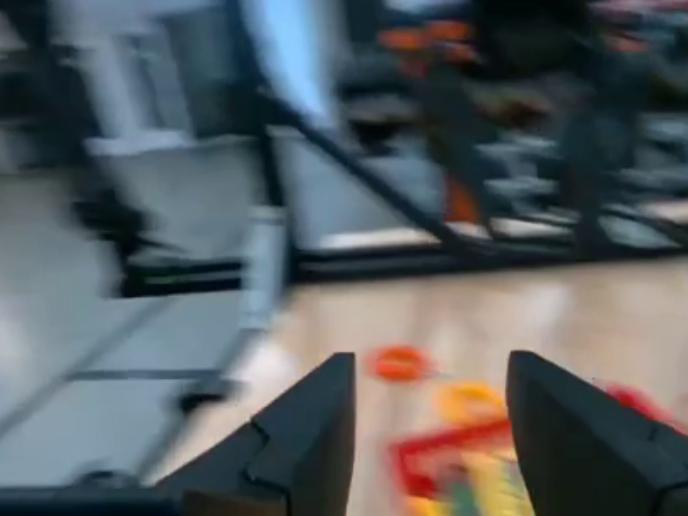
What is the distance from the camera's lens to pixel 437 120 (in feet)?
0.799

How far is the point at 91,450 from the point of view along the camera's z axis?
181.5 centimetres

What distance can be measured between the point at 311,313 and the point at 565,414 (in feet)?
1.831

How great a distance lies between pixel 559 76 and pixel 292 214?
1.529 ft

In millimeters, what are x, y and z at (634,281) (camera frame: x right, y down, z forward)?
(301, 24, 554)

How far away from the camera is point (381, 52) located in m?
0.251

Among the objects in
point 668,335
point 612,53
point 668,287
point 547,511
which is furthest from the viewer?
point 668,287

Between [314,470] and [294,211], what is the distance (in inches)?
24.46

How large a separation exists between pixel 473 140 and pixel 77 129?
0.628m

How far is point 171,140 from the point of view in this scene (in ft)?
16.155

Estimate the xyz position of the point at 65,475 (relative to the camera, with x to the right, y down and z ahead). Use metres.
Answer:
(-0.857, 0.673, 1.725)

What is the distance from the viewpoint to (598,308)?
52.1 centimetres

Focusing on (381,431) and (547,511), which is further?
(381,431)

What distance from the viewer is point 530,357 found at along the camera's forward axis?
97 mm

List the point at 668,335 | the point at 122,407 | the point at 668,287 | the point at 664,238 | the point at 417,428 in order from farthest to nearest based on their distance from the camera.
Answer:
1. the point at 122,407
2. the point at 664,238
3. the point at 668,287
4. the point at 668,335
5. the point at 417,428

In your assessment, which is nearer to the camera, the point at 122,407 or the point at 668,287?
the point at 668,287

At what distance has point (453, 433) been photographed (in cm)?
31.3

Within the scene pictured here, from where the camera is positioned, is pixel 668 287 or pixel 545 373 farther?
pixel 668 287

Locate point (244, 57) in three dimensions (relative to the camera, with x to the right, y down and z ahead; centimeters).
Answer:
(-10.6, -21.7, 61.5)

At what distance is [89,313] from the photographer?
9.652ft

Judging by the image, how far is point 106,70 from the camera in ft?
15.107

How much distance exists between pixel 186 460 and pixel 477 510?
24.5 cm

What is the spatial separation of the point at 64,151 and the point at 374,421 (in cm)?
54.6
